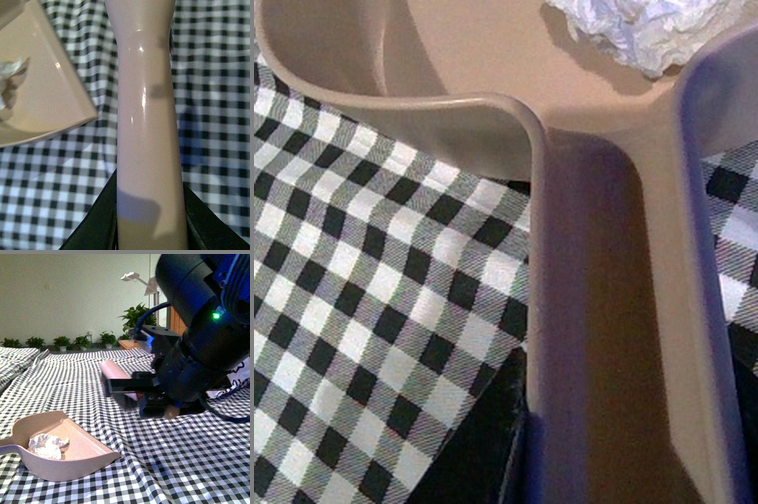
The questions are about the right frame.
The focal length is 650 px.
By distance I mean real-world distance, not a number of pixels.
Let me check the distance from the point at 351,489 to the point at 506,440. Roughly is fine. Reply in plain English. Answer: The distance is about 5 in.
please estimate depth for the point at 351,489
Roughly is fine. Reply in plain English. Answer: Somewhere near 8 in.
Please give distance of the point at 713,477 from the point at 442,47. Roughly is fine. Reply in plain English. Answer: About 7 in.
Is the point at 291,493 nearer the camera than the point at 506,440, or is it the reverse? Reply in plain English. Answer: Pretty sure it's the point at 506,440.
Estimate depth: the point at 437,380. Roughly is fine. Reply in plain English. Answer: Roughly 8 in.
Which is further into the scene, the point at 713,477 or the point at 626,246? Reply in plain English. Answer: The point at 626,246 is further away.
